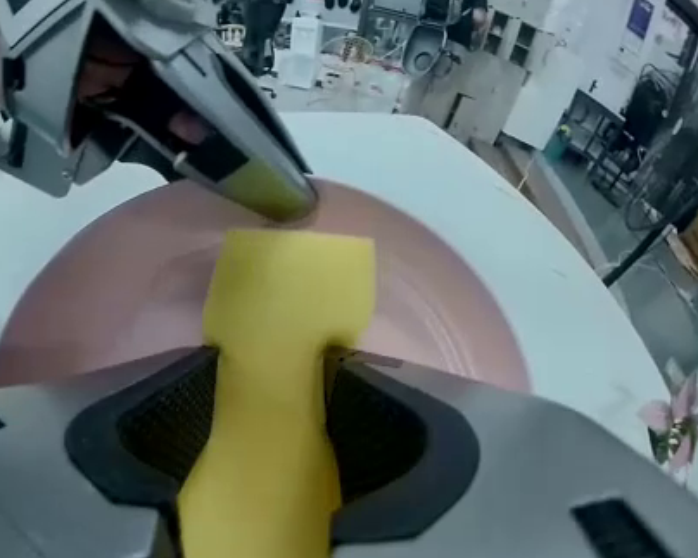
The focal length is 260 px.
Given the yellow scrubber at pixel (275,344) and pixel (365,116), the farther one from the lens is pixel (365,116).
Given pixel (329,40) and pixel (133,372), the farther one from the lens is pixel (329,40).
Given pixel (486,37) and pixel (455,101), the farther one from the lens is pixel (455,101).
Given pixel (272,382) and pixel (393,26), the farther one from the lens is pixel (393,26).
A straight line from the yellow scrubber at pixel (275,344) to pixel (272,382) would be 15 mm long.
